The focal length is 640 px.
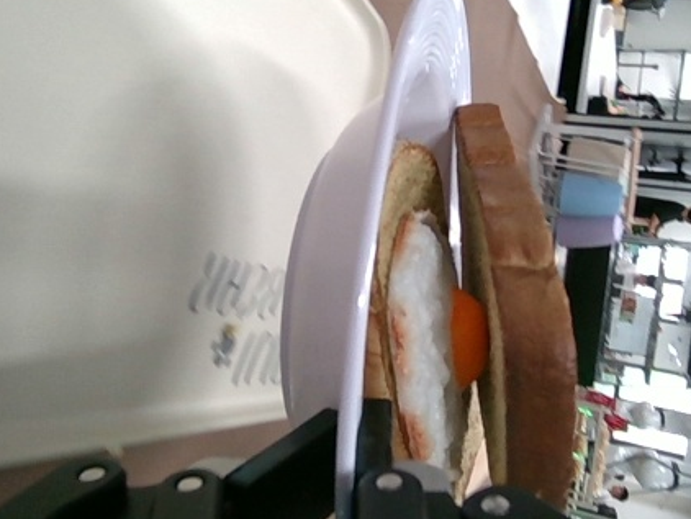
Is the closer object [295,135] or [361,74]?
[295,135]

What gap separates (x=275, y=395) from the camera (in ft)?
1.28

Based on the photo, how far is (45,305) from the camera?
23.2 centimetres

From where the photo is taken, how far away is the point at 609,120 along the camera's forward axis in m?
1.18

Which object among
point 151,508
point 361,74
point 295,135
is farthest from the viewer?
point 361,74

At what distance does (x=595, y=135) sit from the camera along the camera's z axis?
115.6cm

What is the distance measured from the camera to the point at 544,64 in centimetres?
110.0

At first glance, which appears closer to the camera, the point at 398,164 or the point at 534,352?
the point at 534,352

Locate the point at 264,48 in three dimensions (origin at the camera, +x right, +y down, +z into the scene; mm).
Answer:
(-42, -109, 325)

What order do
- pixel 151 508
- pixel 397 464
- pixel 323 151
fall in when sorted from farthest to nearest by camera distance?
pixel 323 151, pixel 397 464, pixel 151 508

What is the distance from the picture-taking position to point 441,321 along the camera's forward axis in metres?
0.18

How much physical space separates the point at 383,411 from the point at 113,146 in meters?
0.16

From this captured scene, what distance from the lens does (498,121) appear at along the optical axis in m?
0.21

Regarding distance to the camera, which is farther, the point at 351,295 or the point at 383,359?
the point at 383,359

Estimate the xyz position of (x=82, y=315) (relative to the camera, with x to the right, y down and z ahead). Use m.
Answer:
(-0.099, 0.021, 0.248)

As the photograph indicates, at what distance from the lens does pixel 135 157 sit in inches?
10.19

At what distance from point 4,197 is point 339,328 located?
13.1 centimetres

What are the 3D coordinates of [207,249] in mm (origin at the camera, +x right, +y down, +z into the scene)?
(-66, -5, 310)

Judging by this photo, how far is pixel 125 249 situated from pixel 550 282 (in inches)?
6.83

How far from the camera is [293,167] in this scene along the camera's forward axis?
371 mm

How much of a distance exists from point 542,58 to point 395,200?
1009 mm

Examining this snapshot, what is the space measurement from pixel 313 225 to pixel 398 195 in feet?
0.10

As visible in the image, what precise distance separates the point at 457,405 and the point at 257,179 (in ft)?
0.62
